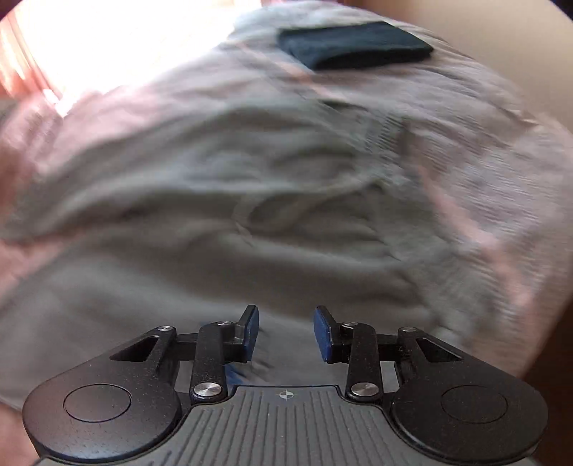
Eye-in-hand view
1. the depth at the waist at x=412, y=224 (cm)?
Close to 21.6 cm.
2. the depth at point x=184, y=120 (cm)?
Close to 41.9 cm.
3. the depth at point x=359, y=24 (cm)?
Close to 51.8 cm.
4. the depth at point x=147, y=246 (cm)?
Close to 23.8 cm.
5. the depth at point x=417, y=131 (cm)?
Close to 30.4 cm.
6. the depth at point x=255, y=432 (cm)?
Close to 4.5 cm.
